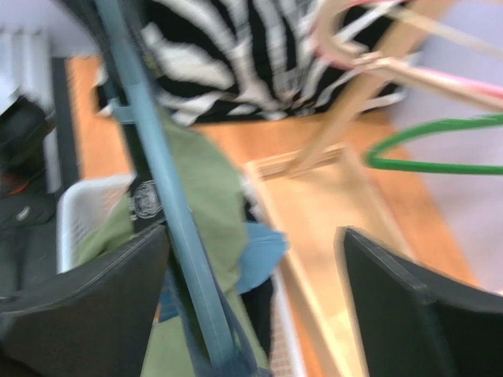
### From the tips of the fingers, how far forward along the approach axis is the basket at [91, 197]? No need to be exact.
22cm

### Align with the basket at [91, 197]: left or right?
left

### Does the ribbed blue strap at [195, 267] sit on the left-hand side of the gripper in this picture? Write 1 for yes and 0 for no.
1

